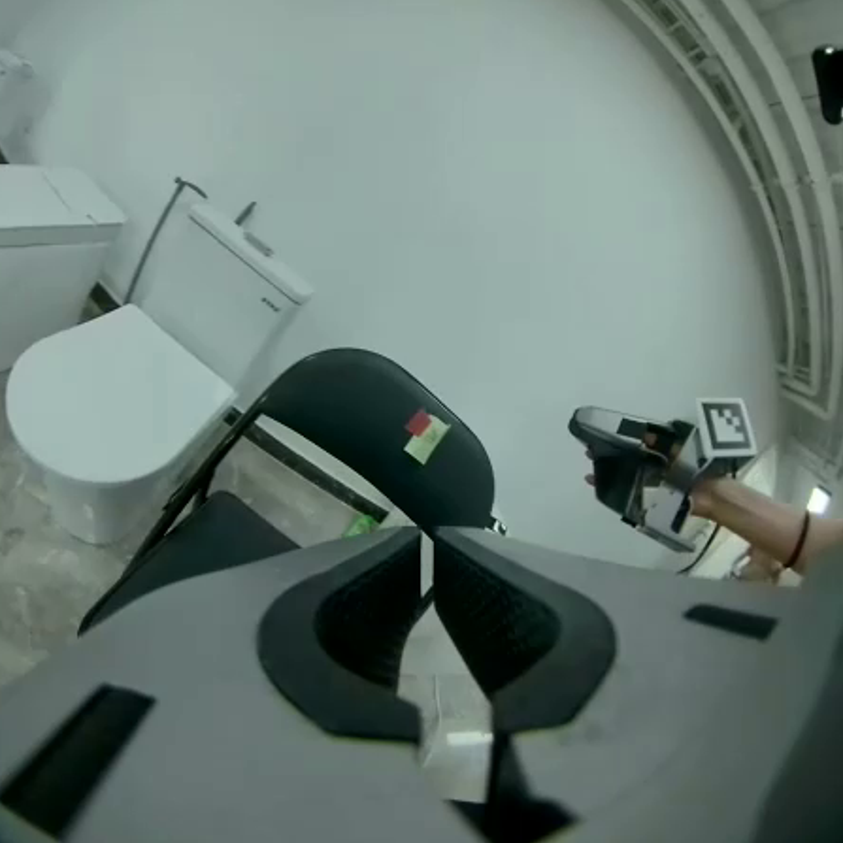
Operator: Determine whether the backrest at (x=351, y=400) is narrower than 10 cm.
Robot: Nope.
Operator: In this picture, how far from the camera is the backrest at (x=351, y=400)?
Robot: Around 0.452 m.
